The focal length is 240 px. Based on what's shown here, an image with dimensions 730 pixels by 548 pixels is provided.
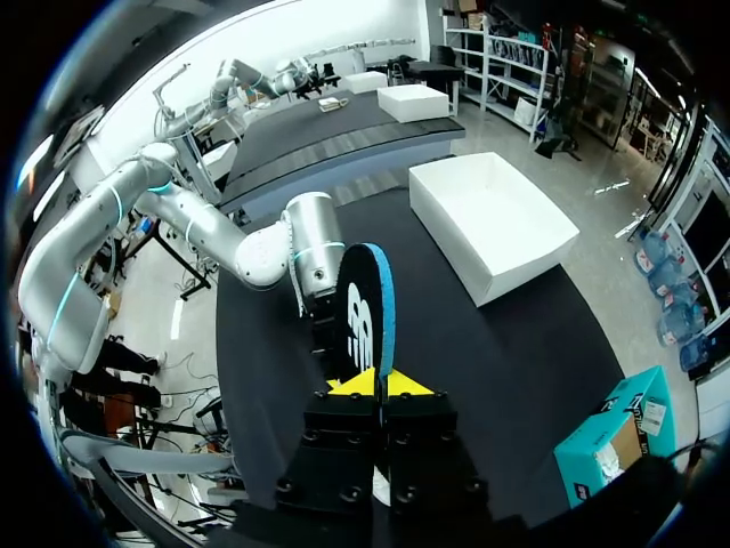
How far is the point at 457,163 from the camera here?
23.98 inches

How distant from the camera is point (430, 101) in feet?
3.311

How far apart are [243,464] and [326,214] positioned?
600 millimetres

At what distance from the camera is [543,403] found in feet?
1.246

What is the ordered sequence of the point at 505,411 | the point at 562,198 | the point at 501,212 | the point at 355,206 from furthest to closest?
the point at 562,198, the point at 355,206, the point at 501,212, the point at 505,411

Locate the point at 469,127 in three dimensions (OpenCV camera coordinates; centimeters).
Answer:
(117.0, -206.4, 259.3)

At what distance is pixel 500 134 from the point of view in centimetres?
247.0

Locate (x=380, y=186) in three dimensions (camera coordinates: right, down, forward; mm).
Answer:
(-7, -324, 781)

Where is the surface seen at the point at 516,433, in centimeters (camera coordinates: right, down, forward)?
(27.4, 31.2, 36.1)

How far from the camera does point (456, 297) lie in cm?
53.9

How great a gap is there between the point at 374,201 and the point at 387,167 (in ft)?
1.543

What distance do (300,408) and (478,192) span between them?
78.7 cm

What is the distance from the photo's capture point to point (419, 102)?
3.294 ft

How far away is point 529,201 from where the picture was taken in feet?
1.798

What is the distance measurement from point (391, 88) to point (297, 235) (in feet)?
4.493

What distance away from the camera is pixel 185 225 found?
373 mm

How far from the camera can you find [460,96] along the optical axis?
3.366 metres

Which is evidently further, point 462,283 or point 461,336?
point 462,283

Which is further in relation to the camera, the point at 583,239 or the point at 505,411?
the point at 583,239

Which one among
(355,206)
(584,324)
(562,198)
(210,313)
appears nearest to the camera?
(584,324)

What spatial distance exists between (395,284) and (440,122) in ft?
3.397

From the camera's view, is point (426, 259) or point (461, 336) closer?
point (461, 336)

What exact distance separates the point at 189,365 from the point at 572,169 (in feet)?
14.383
